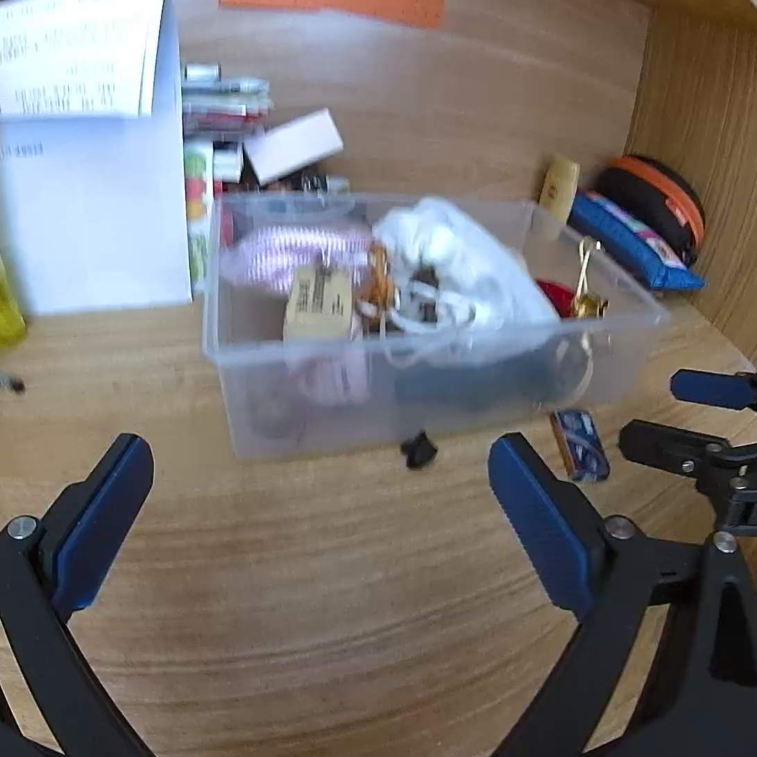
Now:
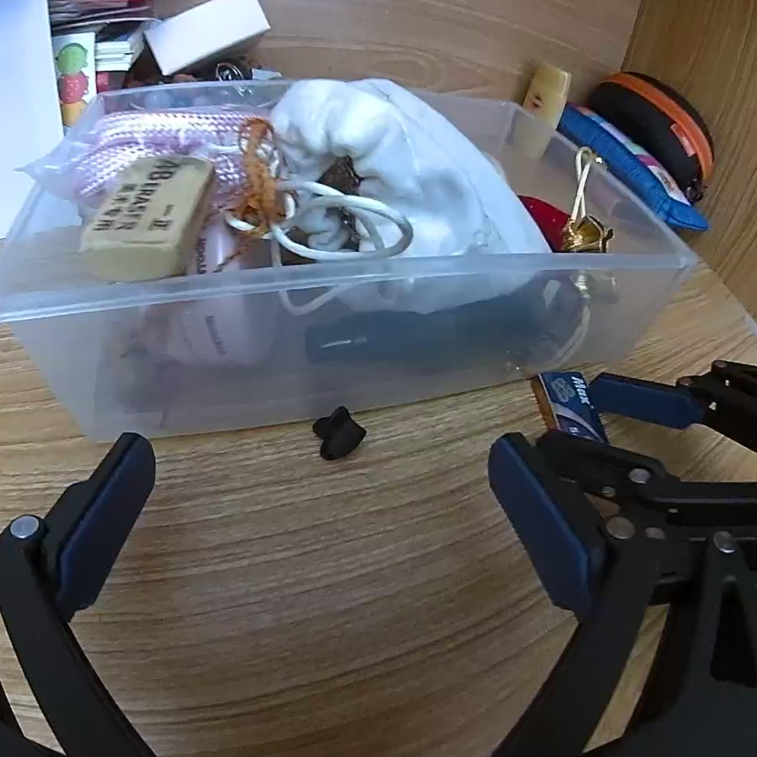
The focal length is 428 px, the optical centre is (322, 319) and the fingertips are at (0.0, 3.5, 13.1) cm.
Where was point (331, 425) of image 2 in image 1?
[414, 444]
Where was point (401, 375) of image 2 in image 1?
[460, 409]
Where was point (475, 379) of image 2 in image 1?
[510, 413]
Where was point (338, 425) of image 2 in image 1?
[419, 444]
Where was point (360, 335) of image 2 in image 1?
[433, 381]
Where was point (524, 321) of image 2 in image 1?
[543, 371]
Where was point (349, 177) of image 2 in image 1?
[431, 278]
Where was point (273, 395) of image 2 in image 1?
[372, 424]
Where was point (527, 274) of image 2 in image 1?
[545, 336]
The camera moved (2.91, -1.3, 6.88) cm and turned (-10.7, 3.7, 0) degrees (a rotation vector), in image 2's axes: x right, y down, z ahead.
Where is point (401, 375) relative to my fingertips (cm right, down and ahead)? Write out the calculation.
Match in image 1: (460, 409)
Lens distortion: too large to triangulate
Estimated depth: about 14.1 cm
Right of the camera = (x - centre x) * depth / focal length = (401 - 322) * 14.1 / 428 = 2.6 cm
Down from the camera = (y - centre y) * depth / focal length = (375 - 319) * 14.1 / 428 = 1.8 cm
Offset = (right, down, depth) - fingertips = (2.6, 1.8, 14.1) - (0.0, 3.5, 13.1) = (2.6, -1.7, 1.0) cm
If I closed now, would that point be between the fingertips? maybe
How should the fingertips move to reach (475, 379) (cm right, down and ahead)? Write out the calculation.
Match in image 1: (510, 413)
Lens distortion: too large to triangulate
Estimated depth: about 16.0 cm
Right of the camera: about 6.0 cm
Down from the camera: about 2.4 cm
Offset = (right, down, depth) - fingertips = (6.0, 2.4, 16.0) - (0.0, 3.5, 13.1) = (6.0, -1.1, 2.9) cm
If I closed now, would that point be between the fingertips? no
